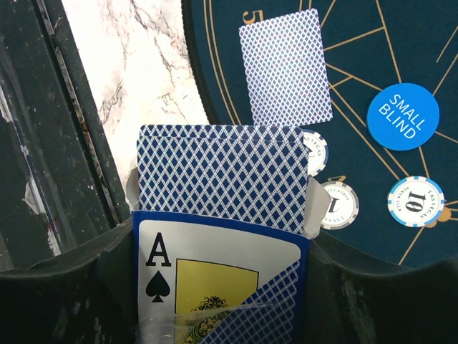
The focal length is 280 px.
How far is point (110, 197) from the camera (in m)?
0.28
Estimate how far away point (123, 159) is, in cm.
26.4
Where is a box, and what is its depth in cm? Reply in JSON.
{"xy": [221, 287], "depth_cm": 10.1}
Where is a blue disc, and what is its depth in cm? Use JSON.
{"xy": [403, 122], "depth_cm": 21.0}
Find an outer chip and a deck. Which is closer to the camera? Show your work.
Outer chip: pixel (415, 201), depth ≈ 21.6 cm
Deck: pixel (221, 176), depth ≈ 9.7 cm
Compare the depths: 9.7 < 21.6
Closer to the camera: deck
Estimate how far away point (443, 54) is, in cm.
20.4
